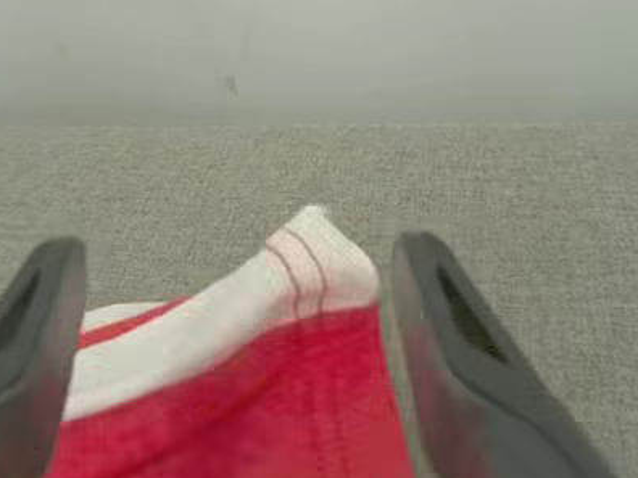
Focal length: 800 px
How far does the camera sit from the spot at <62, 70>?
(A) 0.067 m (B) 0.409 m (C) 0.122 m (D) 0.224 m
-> B
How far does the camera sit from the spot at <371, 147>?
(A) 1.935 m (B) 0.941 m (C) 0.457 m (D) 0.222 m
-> D
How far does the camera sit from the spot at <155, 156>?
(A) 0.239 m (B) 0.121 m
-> A
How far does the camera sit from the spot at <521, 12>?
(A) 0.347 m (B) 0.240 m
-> A
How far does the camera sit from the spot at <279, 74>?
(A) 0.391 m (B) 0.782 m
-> A
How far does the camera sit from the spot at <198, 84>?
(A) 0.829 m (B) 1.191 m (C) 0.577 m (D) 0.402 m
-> D
